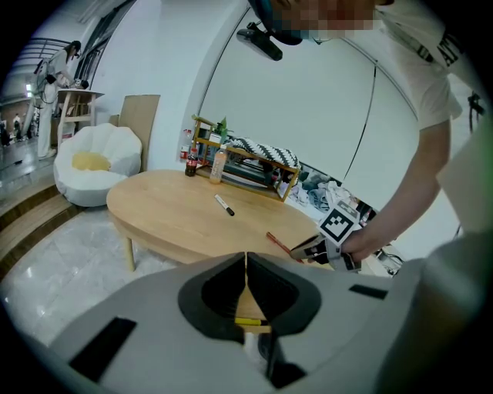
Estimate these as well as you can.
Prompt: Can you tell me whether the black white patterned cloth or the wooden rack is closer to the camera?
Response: the black white patterned cloth

